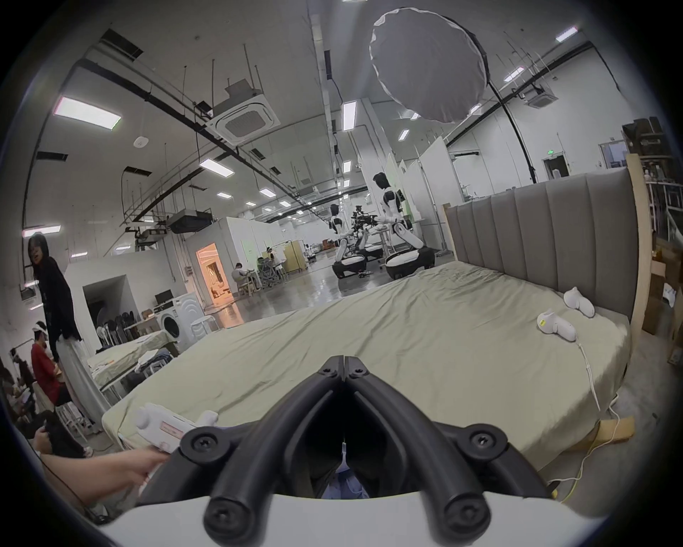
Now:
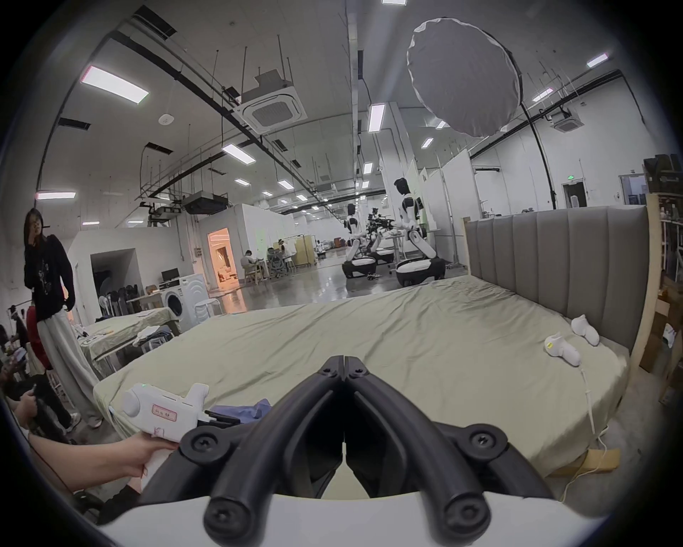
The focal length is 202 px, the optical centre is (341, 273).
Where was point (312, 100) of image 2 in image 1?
[284, 106]
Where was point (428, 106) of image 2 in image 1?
[396, 98]
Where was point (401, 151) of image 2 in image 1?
[378, 146]
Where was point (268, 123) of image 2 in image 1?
[242, 133]
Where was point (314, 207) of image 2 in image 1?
[298, 212]
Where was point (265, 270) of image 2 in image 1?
[257, 280]
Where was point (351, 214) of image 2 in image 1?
[335, 214]
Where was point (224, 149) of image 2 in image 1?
[202, 164]
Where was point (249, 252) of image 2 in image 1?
[239, 265]
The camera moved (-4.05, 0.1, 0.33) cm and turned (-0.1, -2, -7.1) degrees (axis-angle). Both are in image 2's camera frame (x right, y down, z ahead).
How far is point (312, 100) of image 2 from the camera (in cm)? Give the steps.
Match in image 1: (284, 106)
Lens distortion: too large to triangulate
Depth: about 468.1 cm
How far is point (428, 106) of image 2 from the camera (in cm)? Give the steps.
Match in image 1: (396, 98)
Lens distortion: too large to triangulate
Depth: about 106.1 cm
